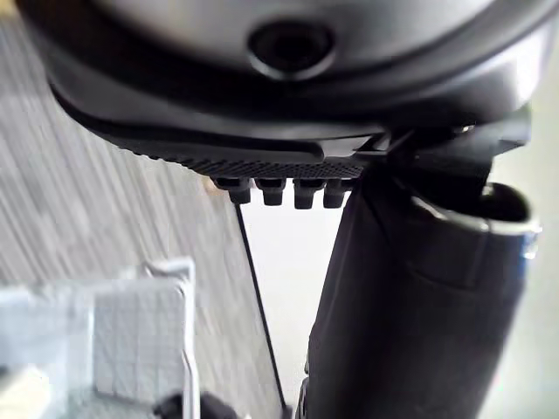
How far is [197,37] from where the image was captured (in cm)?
4.0

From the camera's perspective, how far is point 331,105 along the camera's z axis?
0.05m

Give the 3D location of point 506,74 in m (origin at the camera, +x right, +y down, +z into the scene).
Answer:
(0.035, -0.024, 0.042)

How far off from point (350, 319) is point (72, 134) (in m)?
1.10

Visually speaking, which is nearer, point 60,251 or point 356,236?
point 356,236

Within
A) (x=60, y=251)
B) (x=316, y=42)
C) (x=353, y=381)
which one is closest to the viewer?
(x=316, y=42)

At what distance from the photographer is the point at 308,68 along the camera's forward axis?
0.04 m

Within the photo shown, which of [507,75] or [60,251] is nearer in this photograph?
[507,75]

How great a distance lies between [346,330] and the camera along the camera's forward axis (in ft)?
0.20

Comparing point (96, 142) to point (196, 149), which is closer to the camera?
point (196, 149)

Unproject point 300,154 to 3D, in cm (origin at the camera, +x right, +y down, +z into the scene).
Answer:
(0.2, -1.6, 6.2)

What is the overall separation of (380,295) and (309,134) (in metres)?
0.04

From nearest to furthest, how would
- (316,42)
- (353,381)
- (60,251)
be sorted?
(316,42) → (353,381) → (60,251)

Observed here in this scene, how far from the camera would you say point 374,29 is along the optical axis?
0.04 metres

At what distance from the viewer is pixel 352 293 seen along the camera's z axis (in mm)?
59

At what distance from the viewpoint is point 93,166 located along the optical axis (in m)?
0.90

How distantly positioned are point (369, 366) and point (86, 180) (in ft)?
3.57

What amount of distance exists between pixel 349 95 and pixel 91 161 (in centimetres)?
111.2

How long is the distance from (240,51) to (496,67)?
4.1 cm

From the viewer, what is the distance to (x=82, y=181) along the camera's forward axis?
858 mm

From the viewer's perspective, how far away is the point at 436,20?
0.04 m

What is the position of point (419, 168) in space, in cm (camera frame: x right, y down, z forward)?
(2.6, -1.1, 5.2)
